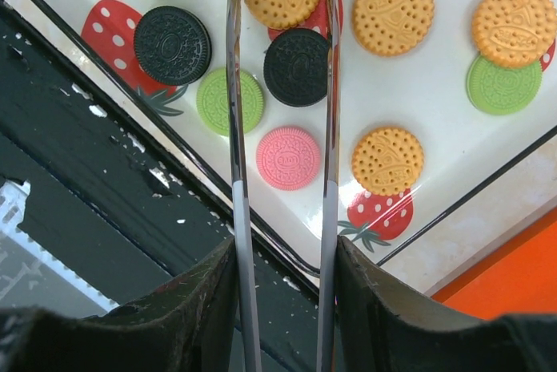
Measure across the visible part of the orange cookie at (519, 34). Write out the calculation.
Actual size: about 4.8 cm
Edge pixels: (472, 34), (556, 34)
Size in pixels = 556 - 472 = 84 px
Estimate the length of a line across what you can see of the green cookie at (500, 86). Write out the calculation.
Actual size: about 4.5 cm
Edge pixels: (468, 84), (538, 89)
Size in pixels = sqrt((538 - 468)^2 + (89 - 84)^2) = 70 px
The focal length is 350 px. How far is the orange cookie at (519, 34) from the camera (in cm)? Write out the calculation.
Depth = focal length * actual size / size in pixels = 350 * 4.8 / 84 = 20.0 cm
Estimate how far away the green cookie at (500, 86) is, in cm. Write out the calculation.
Depth = focal length * actual size / size in pixels = 350 * 4.5 / 70 = 22.5 cm
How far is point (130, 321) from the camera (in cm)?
6.3
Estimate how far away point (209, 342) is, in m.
0.084
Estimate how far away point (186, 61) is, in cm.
21.5
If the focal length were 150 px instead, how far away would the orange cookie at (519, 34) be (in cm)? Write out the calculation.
Depth = focal length * actual size / size in pixels = 150 * 4.8 / 84 = 8.6 cm
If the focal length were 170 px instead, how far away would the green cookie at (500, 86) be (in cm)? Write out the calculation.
Depth = focal length * actual size / size in pixels = 170 * 4.5 / 70 = 10.9 cm
